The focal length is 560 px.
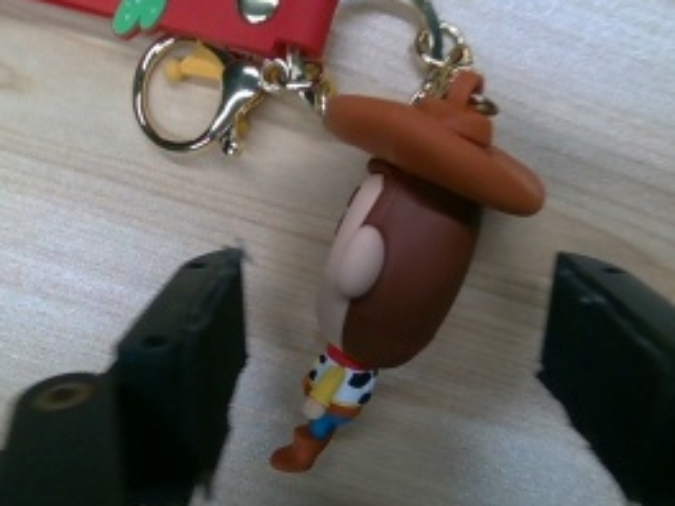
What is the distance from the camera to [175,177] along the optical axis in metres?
0.114

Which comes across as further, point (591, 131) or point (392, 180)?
point (591, 131)

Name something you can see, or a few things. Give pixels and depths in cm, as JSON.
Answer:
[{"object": "gold clasp", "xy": [193, 100], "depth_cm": 11.3}]

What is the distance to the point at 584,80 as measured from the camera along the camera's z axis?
10.8 centimetres

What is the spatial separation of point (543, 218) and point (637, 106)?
1.10 inches

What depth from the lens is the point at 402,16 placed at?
10.9cm

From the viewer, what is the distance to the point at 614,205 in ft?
0.358

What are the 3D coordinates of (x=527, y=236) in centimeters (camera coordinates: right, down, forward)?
(3.8, -0.3, 11.1)

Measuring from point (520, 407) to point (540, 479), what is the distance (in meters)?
0.016

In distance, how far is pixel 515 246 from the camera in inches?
4.37

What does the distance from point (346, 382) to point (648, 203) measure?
6.9 centimetres

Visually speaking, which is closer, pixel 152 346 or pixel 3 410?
pixel 152 346

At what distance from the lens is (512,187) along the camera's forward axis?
77 millimetres

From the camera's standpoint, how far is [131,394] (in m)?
0.067

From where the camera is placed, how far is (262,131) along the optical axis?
112 mm

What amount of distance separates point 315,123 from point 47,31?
2.25 inches

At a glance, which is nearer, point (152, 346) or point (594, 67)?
point (152, 346)

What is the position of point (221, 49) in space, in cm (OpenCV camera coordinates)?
(-2.2, -3.8, 10.5)
